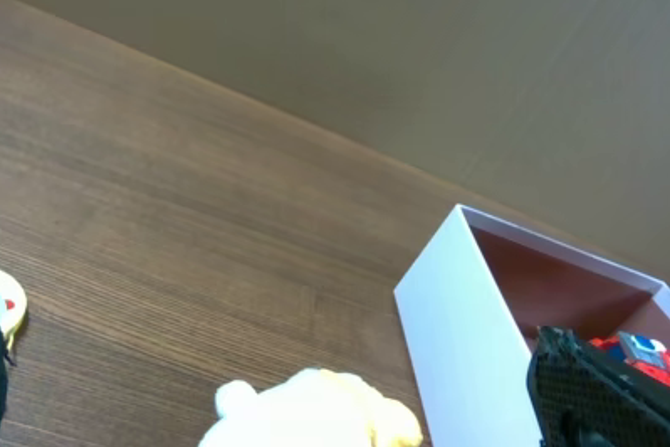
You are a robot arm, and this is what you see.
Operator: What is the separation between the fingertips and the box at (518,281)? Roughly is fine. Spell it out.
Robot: three hundred seventy-three millimetres
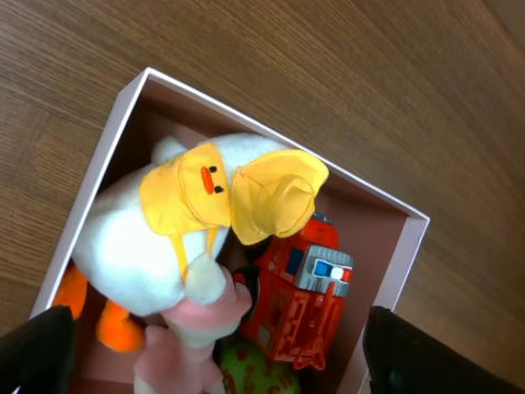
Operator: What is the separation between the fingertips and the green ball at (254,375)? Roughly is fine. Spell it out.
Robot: one hundred fifty-three millimetres
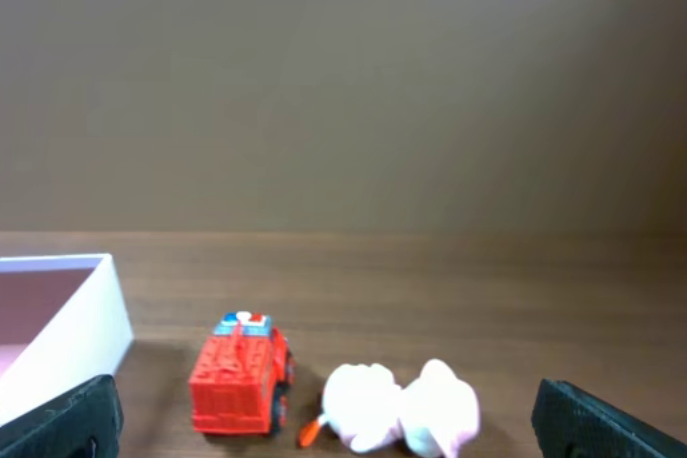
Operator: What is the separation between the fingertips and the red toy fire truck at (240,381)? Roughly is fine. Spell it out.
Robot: one hundred ninety-six millimetres
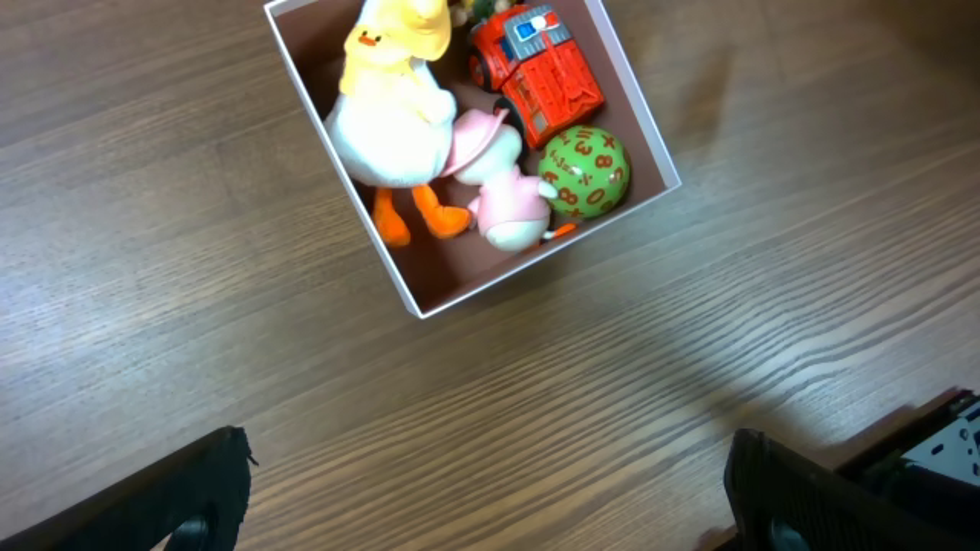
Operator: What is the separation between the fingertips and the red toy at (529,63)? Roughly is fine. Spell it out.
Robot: two hundred eighty-four millimetres
